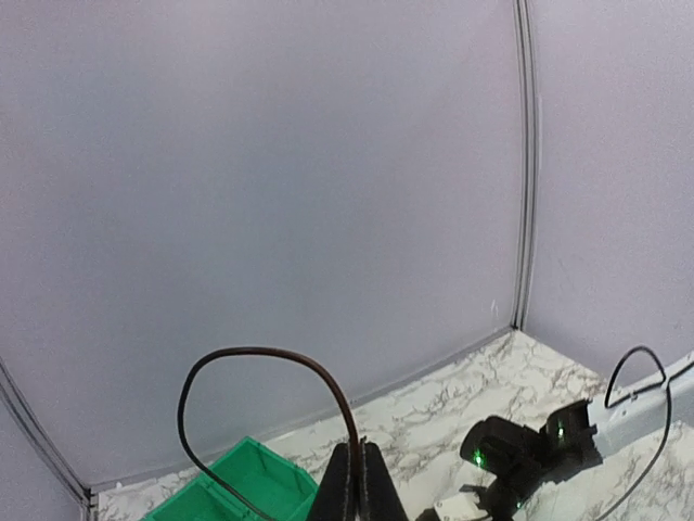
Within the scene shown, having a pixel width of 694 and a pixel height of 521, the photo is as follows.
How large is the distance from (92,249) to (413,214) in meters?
0.580

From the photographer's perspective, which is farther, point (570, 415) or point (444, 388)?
point (444, 388)

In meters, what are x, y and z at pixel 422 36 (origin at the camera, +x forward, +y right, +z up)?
(0.598, 0.131, 0.443)

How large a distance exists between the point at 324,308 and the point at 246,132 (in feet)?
1.130

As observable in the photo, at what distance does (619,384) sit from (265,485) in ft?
2.759

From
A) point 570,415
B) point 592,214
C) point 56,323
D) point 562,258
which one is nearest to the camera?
point 570,415

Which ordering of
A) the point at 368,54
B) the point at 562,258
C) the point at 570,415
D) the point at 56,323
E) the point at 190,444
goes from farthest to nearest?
1. the point at 562,258
2. the point at 190,444
3. the point at 368,54
4. the point at 56,323
5. the point at 570,415

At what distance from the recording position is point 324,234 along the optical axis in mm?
637

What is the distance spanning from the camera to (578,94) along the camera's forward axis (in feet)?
2.154

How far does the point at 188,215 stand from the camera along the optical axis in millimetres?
518

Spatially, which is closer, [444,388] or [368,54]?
[368,54]

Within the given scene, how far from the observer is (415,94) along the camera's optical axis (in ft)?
2.079

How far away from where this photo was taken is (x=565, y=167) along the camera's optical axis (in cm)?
75.4

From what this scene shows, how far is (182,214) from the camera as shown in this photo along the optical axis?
513 millimetres

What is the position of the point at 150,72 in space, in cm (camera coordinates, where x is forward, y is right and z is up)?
(42.0, -29.4, 28.2)

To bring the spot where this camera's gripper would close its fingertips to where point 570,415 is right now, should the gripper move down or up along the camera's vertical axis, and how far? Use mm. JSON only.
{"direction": "down", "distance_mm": 122}

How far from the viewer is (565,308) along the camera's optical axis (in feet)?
2.793

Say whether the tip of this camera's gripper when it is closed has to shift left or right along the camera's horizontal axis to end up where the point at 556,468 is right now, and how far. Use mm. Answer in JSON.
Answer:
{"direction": "right", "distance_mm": 231}

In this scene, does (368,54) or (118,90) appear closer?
(118,90)

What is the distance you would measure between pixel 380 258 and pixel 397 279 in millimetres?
67

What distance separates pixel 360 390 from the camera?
31.07 inches

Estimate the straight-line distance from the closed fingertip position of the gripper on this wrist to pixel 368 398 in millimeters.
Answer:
726

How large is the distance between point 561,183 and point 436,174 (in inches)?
13.55

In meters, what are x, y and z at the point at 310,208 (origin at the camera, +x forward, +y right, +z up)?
(0.609, -0.073, 0.099)

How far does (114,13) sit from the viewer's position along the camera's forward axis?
14.19 inches

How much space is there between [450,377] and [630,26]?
88.0cm

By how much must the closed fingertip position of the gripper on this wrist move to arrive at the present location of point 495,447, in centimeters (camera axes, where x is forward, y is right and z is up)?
(28.6, 16.7, -16.1)
